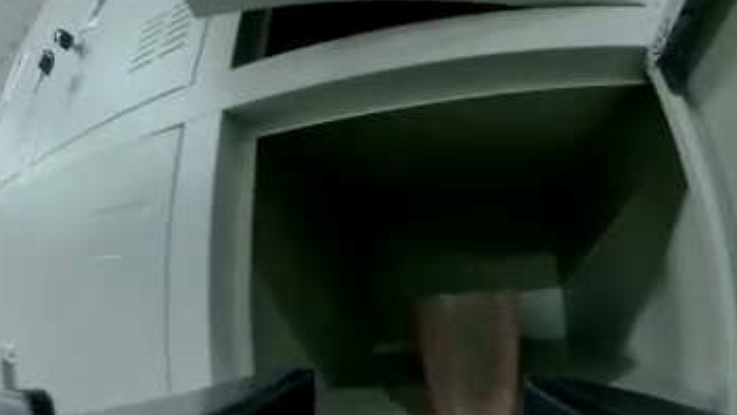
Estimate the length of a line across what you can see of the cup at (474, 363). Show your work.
Physical size ≈ 6.7 cm
Endpoints: (421, 363), (520, 363)
Size in pixels = 520 - 421 = 99 px
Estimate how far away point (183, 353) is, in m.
0.133
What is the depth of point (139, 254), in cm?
15.0
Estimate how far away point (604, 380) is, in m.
0.251
